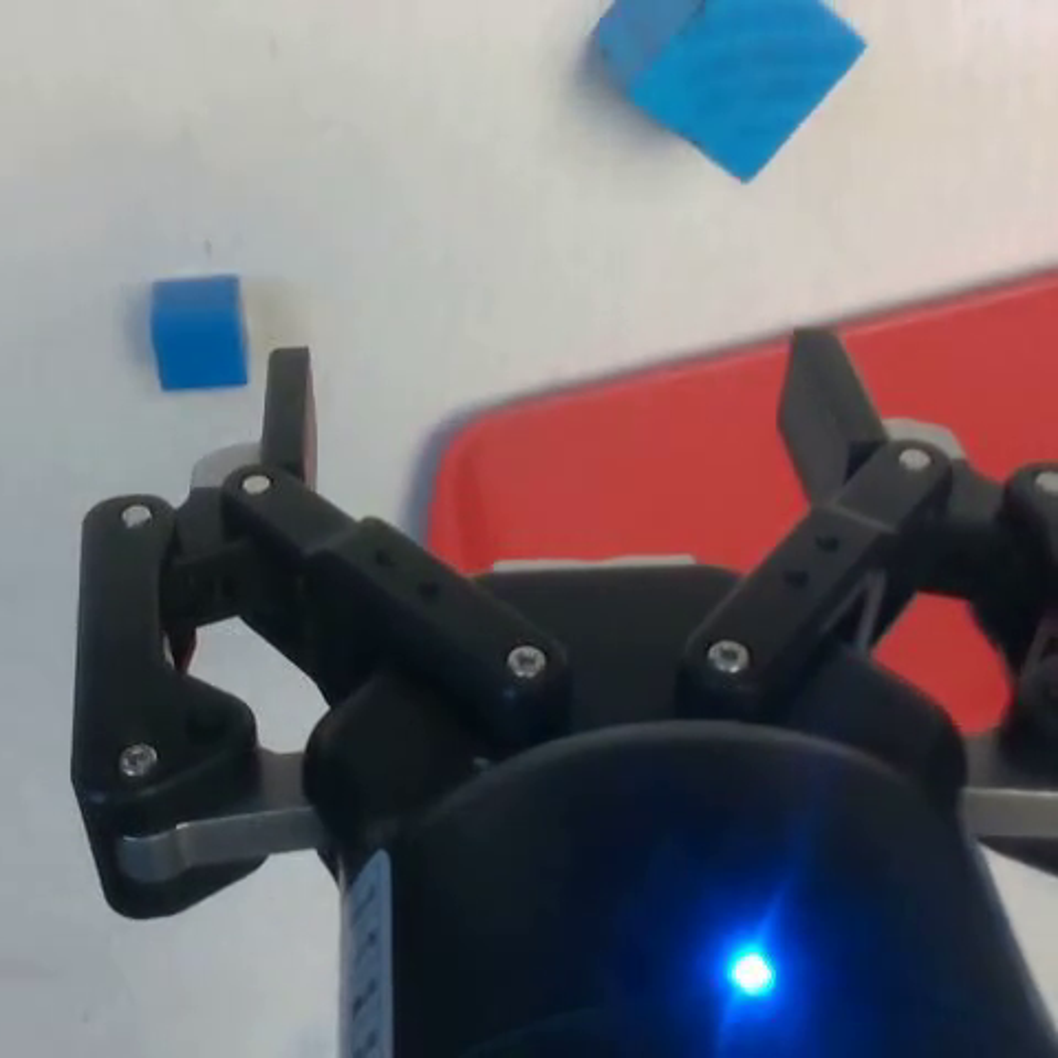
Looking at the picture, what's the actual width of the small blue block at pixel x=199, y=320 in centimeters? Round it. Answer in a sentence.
The real-world width of the small blue block at pixel x=199, y=320 is close to 3 centimetres.

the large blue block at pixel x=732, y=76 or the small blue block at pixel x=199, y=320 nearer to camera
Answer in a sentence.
Measured from the camera, the closer of the large blue block at pixel x=732, y=76 and the small blue block at pixel x=199, y=320 is the large blue block.

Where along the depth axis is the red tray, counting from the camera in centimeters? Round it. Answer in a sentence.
The photo places the red tray at a depth of 52 centimetres.

